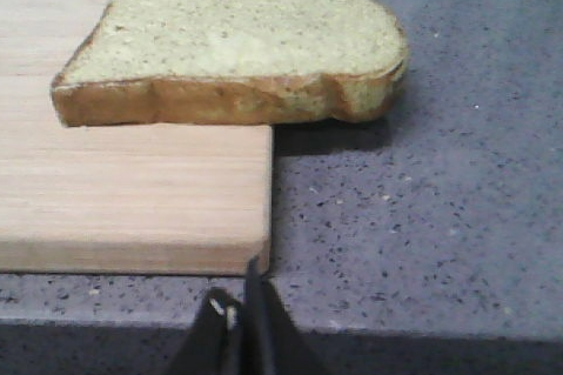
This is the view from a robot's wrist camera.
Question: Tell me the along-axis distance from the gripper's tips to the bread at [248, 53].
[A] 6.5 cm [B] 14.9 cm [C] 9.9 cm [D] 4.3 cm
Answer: B

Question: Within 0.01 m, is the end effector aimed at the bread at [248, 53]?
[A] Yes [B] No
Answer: B

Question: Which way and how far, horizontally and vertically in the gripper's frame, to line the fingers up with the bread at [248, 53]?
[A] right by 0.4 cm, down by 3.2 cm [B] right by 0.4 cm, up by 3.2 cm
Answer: B

